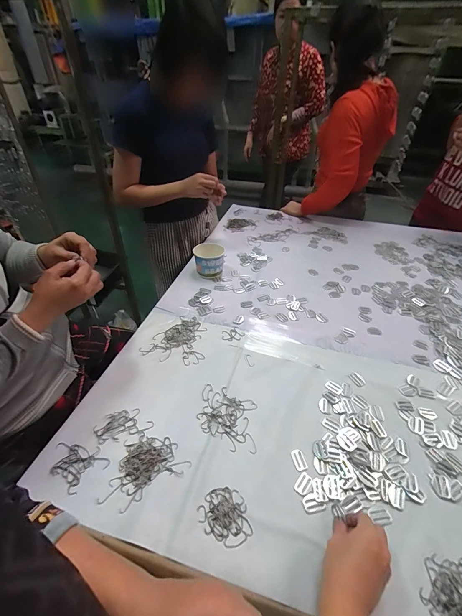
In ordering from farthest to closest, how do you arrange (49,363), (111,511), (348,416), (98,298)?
(98,298) → (49,363) → (348,416) → (111,511)

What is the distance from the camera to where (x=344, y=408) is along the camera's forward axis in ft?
1.877

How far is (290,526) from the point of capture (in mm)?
426

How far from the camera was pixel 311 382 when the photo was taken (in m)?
0.617

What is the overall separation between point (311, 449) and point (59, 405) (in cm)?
54.4

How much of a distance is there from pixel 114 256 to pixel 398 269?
1418 mm

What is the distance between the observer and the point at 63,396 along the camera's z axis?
676 millimetres

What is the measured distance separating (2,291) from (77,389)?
27.8 cm

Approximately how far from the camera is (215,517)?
0.431 m

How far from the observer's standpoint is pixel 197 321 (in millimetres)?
756

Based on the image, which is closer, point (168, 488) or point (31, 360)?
point (168, 488)

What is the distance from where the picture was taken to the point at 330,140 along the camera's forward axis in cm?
107.4

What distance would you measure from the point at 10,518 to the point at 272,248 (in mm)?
983

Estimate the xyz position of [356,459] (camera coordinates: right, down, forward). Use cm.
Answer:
(20.8, 25.2, 49.2)

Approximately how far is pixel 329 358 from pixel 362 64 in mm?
1057

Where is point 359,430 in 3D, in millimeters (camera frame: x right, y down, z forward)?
(233, 222, 537)

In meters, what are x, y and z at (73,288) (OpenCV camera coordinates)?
(-0.269, -0.034, 0.507)

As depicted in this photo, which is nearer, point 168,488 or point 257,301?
point 168,488

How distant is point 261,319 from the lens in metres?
0.772

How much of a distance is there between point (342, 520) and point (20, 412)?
613 mm

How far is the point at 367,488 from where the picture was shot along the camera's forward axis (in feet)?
1.512

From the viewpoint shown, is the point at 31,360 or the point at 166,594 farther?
the point at 31,360

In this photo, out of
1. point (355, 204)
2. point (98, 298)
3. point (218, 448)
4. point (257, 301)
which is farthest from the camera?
point (98, 298)
